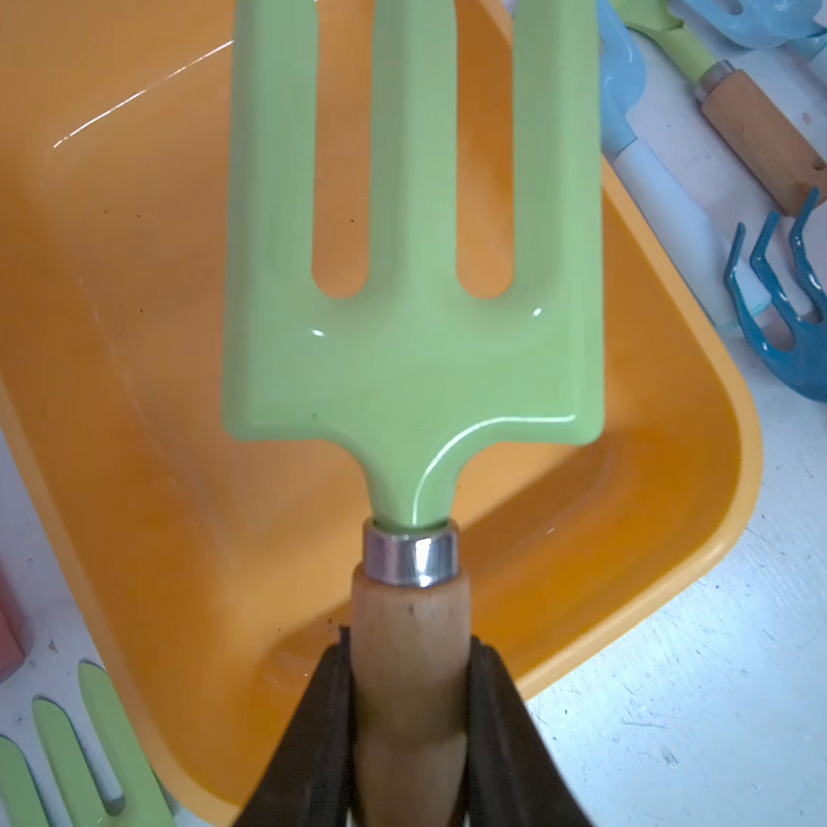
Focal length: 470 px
**how long is the thing, the wooden handle seen at (756, 128)
I need it in centimeters. Roughly is fine.**
7 cm

